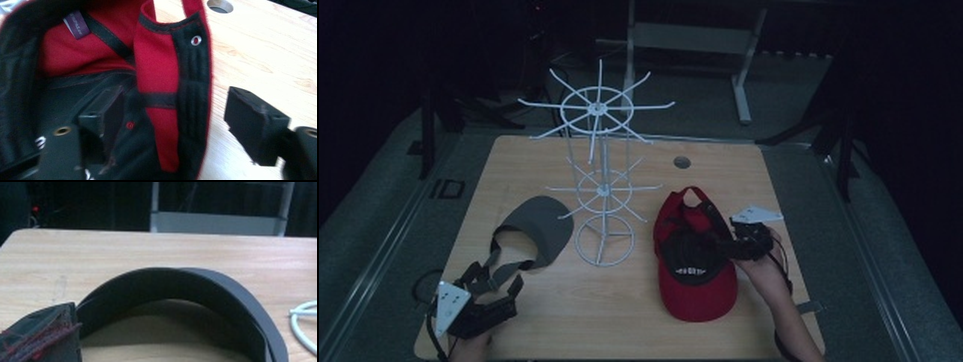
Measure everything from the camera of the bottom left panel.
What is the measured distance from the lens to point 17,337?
70mm

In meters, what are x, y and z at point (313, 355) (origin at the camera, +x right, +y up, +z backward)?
(0.123, -0.066, -0.239)

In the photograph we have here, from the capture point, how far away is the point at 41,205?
1.964 m

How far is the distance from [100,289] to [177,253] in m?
0.259

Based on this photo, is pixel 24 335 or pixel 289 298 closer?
pixel 24 335

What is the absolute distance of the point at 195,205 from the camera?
209.4 cm

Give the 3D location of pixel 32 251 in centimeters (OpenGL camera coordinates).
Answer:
(-15.4, 2.3, -43.3)

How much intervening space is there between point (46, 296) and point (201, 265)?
0.190 m

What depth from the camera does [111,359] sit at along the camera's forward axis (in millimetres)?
231

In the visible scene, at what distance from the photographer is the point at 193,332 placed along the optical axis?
26.7 centimetres

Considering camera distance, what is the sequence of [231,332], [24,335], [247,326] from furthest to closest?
[231,332], [247,326], [24,335]

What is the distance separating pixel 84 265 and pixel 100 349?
17.5cm

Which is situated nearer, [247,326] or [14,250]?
[247,326]

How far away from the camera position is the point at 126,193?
1.861 meters

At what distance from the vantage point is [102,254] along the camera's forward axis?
43.7cm

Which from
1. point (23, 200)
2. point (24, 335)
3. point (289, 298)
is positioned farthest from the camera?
point (23, 200)

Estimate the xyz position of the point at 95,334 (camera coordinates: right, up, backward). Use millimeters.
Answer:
(-49, -49, -261)

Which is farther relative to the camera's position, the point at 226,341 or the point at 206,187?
the point at 206,187

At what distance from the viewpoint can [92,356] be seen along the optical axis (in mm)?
234

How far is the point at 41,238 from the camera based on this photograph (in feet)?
1.604

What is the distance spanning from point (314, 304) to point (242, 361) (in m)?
0.138

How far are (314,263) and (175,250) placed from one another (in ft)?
0.673

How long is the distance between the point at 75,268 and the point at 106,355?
0.177m
